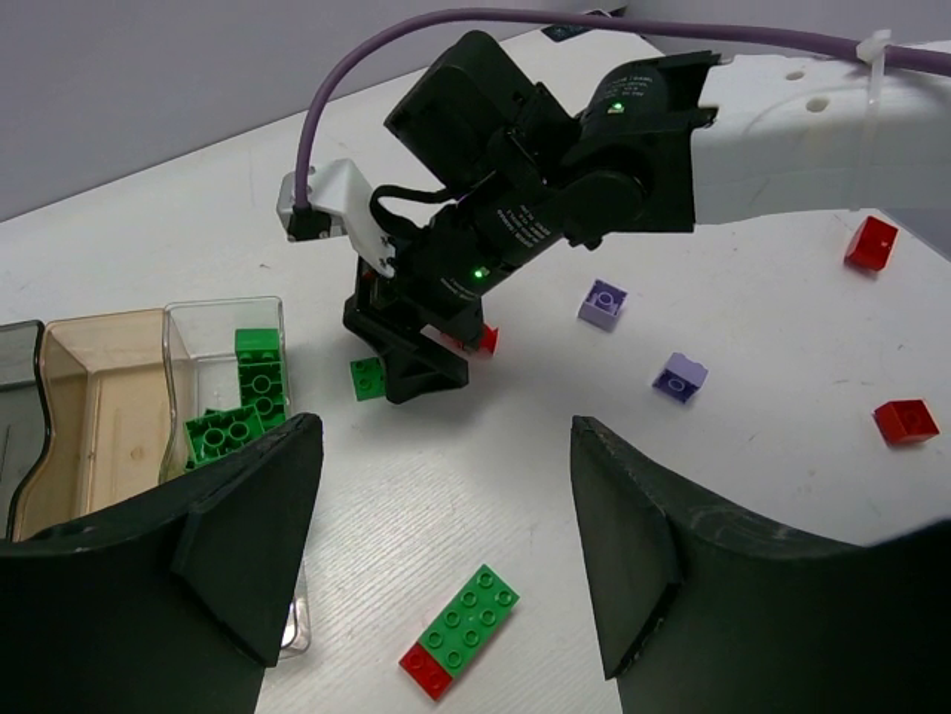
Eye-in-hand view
Suppose the gripper slides to the right. Is it moving away from the green brick located at [483, 603]? (Y/N)
N

Is the gripper to the left or right of the green lego located at [367, 375] in the image?
right

Which way does the green brick located at [483, 603] have to go in the picture to reach the green lego located at [367, 375]? Up or down?
up

